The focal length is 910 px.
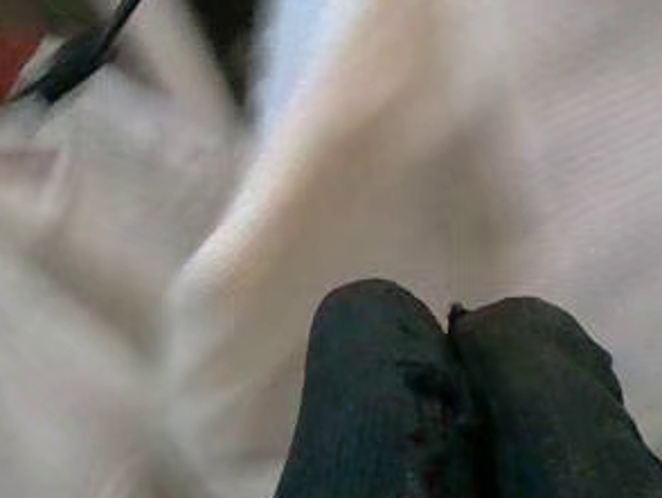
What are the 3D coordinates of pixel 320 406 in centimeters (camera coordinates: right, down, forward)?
(-0.1, 1.2, 7.1)

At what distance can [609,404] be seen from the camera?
70 mm

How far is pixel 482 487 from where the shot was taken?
68 mm

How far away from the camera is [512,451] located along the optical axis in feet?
0.225

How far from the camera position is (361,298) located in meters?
0.089

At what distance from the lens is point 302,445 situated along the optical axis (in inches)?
2.72

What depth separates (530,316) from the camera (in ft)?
0.273

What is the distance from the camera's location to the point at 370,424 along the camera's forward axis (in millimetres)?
67

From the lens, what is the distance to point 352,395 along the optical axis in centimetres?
7.0

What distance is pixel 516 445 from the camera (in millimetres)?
69

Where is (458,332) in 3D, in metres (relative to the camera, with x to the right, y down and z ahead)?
(0.012, 0.008, 0.087)
